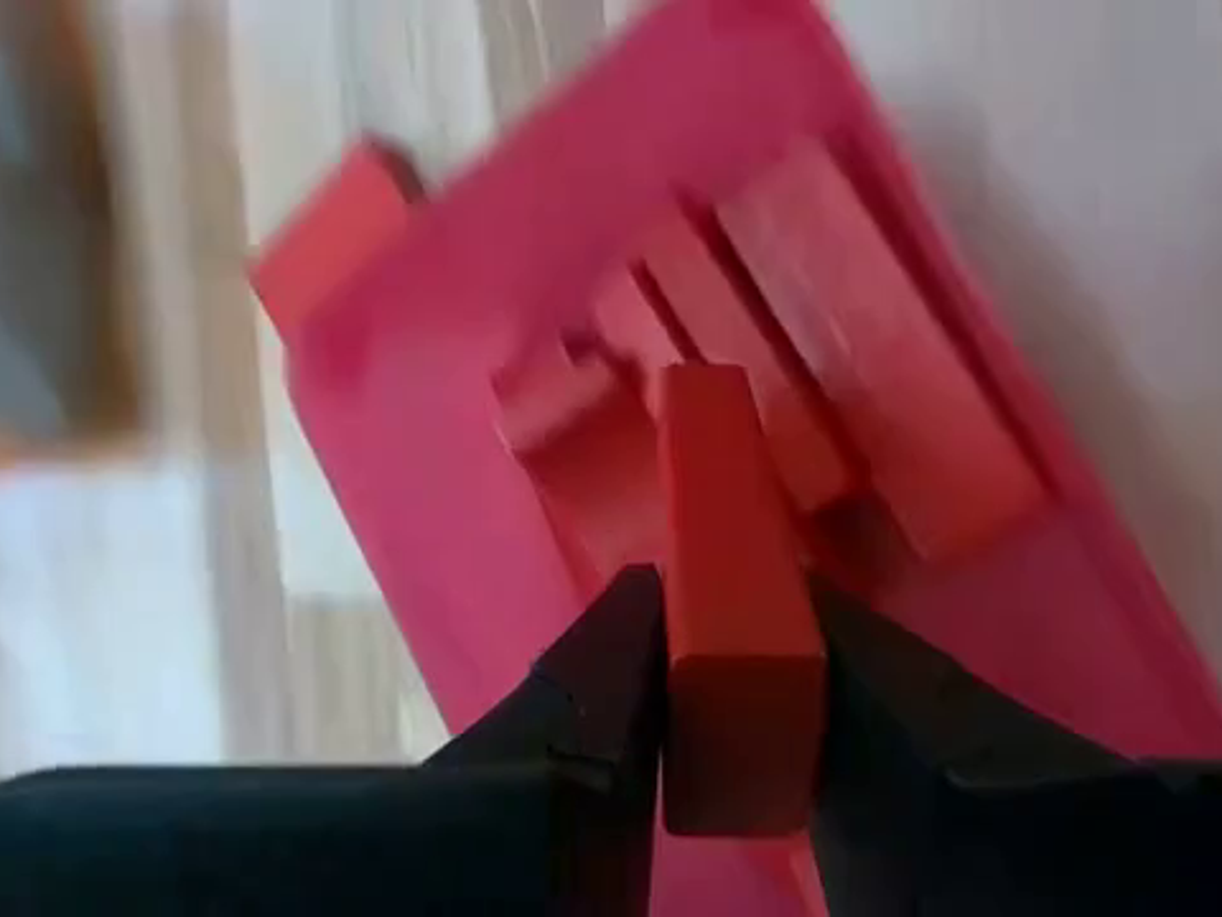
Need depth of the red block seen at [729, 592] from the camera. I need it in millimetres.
Around 84 mm.
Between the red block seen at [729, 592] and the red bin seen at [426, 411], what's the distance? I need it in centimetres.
Around 16.3 cm.
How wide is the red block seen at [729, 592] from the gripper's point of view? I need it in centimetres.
Around 1.4 cm.
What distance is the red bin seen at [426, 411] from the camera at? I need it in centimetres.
Around 23.0 cm.
